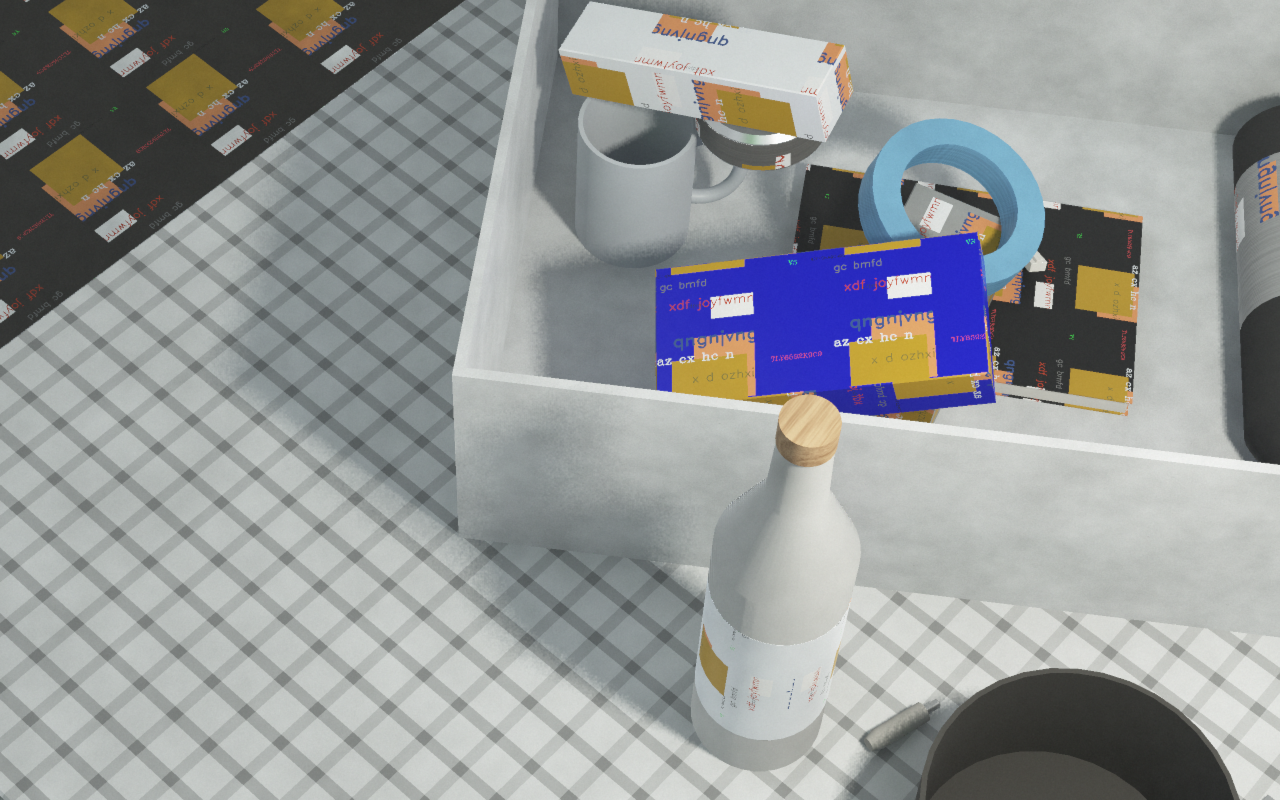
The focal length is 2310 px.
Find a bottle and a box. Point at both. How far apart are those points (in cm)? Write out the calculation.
Bottle: pixel (776, 600), depth: about 115.7 cm
Box: pixel (708, 70), depth: about 137.1 cm
Offset across the image: about 29.8 cm
Depth offset = 137.1 - 115.7 = 21.4 cm
Total distance = sqrt(offset across the image^2 + depth offset^2) = sqrt(29.8^2 + 21.4^2) = 36.7 cm
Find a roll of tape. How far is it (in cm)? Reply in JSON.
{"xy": [973, 159], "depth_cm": 141.1}
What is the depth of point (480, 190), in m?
1.546
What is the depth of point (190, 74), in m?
2.774
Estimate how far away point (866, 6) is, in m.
1.538
